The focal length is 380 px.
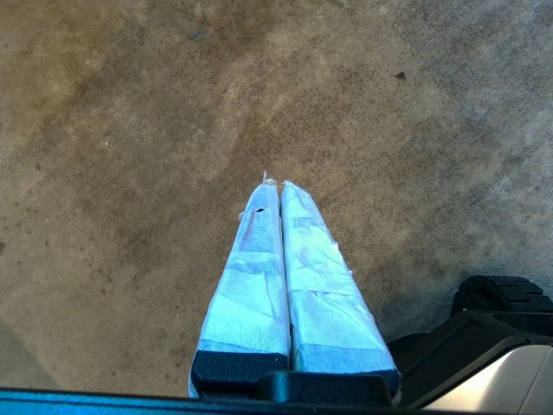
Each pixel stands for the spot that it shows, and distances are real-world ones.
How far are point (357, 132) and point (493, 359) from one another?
0.337m

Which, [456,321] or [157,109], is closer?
[456,321]

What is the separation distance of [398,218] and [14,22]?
2.063ft

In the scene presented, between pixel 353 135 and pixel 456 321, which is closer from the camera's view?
pixel 456 321

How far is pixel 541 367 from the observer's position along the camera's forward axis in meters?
0.327

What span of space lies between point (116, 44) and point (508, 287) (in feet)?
2.038

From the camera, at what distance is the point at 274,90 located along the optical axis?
541 mm

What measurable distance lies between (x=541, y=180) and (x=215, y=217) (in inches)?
19.02

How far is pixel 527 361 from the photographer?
12.83 inches

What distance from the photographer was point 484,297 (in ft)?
1.690

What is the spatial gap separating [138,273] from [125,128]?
0.216 meters

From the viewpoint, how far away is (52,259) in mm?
532

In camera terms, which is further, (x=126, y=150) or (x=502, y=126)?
(x=502, y=126)

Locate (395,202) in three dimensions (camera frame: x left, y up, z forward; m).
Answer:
(-0.173, 0.008, 0.569)

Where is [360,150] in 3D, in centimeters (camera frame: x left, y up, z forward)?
(-11.9, 8.3, 55.8)

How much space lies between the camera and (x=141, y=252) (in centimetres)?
54.2

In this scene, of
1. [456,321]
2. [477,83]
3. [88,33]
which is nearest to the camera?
[456,321]

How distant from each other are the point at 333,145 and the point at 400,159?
0.330ft

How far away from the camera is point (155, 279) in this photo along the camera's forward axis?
547 mm

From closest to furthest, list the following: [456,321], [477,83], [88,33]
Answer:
1. [456,321]
2. [88,33]
3. [477,83]

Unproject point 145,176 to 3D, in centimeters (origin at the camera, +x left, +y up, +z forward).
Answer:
(19.6, 4.6, 53.4)

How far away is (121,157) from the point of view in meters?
0.529

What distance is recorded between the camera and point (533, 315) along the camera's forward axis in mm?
386
